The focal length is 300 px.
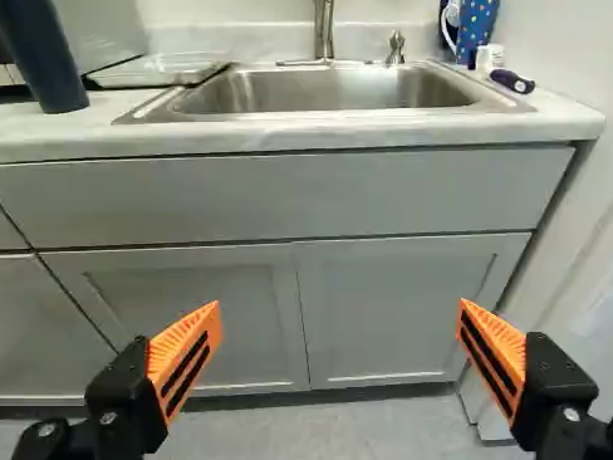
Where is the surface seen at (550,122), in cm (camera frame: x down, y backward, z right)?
(-15.1, -38.7, 34.1)

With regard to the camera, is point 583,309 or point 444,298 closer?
point 583,309

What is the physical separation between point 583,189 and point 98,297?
84.4cm

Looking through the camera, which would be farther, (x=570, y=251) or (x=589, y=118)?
(x=570, y=251)

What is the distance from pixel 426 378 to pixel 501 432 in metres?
0.20

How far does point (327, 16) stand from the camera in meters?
0.70

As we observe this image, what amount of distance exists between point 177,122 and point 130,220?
17.3 centimetres

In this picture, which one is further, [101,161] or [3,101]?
[3,101]

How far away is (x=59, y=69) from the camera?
478mm

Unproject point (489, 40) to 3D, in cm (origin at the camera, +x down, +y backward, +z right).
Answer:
(-44.7, -67.7, 43.2)

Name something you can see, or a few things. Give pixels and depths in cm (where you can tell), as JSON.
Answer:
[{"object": "counter", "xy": [300, 133], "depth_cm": 41.5}, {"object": "flat tray", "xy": [148, 71]}, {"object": "dark tumbler", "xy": [40, 53], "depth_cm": 45.6}]

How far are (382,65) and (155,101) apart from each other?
52.8 cm

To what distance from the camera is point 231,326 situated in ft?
2.04

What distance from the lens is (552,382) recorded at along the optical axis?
9.6 cm

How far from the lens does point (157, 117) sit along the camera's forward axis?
17.99 inches

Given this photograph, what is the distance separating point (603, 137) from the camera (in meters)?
0.38

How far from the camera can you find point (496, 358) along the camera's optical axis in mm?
123

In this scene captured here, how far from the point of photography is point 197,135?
0.42 metres
